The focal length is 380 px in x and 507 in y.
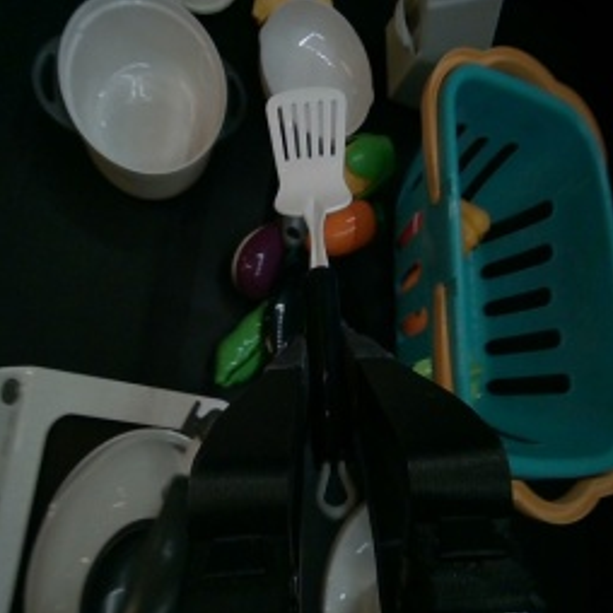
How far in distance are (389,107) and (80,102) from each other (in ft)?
1.006

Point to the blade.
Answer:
(305,148)

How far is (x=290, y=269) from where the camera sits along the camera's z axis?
1.075 feet

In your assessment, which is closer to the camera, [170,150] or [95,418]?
[95,418]

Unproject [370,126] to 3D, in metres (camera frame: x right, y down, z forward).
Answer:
(0.070, -0.148, 0.413)

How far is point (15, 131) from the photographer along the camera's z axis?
289 millimetres

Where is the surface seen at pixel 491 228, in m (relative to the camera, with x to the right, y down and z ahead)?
(0.213, -0.068, 0.433)

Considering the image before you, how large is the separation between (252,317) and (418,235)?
0.153 m

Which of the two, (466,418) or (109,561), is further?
(109,561)

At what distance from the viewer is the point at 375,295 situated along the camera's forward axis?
38.1 centimetres

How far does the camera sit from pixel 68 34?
0.263 m

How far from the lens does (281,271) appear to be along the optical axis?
32.4 cm

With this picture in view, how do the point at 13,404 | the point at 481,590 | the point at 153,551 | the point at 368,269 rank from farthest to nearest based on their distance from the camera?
the point at 368,269, the point at 13,404, the point at 153,551, the point at 481,590

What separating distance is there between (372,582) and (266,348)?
17.4 cm

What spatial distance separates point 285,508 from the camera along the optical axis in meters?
0.070

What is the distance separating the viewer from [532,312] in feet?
1.260

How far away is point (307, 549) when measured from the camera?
0.316 meters

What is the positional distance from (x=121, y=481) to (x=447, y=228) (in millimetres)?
245
